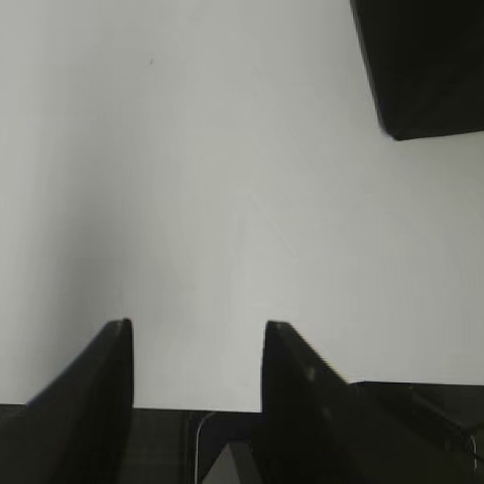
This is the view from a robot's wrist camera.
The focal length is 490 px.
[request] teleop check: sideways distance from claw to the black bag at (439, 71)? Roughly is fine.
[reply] Looks like 16 cm right.
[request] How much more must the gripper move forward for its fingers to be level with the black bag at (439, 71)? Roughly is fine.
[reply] About 23 cm.
